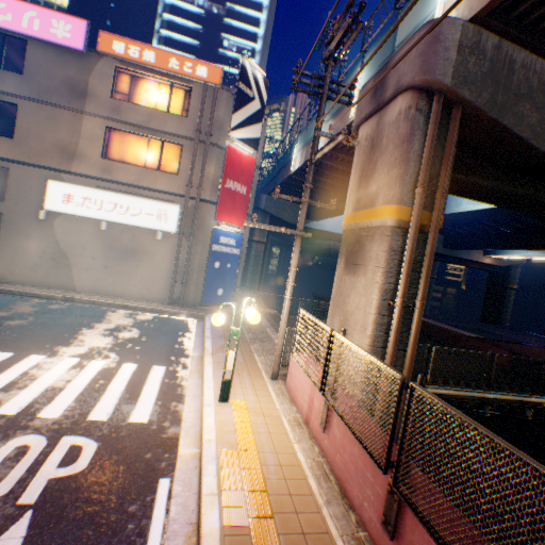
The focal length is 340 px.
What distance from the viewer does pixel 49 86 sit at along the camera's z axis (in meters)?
16.7

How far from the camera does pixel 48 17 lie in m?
16.3

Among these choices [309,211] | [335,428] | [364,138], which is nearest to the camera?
[335,428]

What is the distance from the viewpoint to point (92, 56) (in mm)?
16943

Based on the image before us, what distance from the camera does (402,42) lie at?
33.9 ft

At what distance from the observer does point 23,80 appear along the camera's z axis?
16511 mm

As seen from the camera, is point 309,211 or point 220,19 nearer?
point 309,211

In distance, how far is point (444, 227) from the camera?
3301cm

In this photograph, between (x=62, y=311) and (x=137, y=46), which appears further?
(x=137, y=46)

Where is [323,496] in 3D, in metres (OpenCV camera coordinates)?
(0.75, 3.30, 4.99)

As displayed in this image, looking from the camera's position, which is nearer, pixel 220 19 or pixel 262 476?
pixel 262 476

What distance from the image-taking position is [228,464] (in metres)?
5.41

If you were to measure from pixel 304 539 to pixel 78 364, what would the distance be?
728cm

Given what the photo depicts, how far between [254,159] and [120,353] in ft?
47.4

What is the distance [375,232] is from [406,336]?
108 inches

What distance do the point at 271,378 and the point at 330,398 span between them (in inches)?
156

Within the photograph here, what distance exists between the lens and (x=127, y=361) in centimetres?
976

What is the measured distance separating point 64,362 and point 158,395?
116 inches

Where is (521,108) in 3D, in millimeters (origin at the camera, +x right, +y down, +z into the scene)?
(5890, -3894, 7803)

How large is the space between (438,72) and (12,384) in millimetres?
11375

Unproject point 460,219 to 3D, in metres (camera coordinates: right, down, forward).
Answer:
(12.06, -3.38, 21.30)

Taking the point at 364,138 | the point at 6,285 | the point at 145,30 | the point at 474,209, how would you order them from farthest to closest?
the point at 145,30, the point at 474,209, the point at 6,285, the point at 364,138

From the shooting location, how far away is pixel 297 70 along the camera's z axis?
915 centimetres
